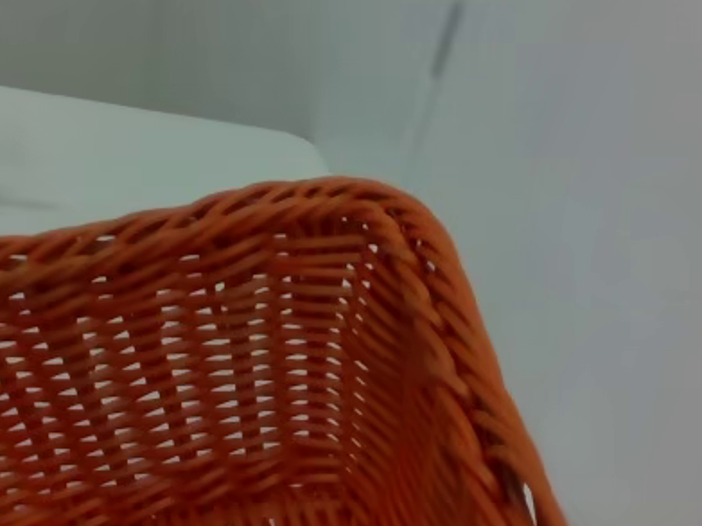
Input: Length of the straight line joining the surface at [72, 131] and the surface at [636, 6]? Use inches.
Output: 15.0 inches
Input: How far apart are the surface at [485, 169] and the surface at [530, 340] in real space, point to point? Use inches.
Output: 3.5 inches
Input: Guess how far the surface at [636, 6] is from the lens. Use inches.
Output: 16.6 inches
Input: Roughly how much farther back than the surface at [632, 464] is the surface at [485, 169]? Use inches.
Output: 4.1 inches
